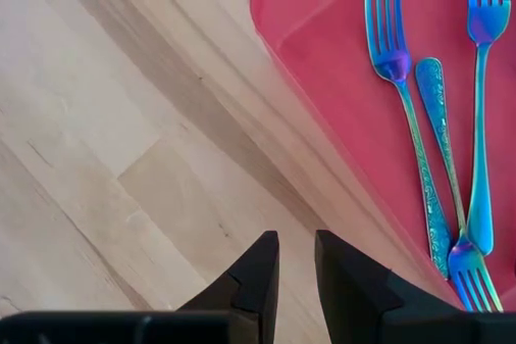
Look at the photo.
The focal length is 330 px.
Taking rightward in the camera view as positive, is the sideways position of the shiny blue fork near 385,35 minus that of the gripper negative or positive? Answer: positive
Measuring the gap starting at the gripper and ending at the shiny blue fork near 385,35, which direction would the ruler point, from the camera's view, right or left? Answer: right
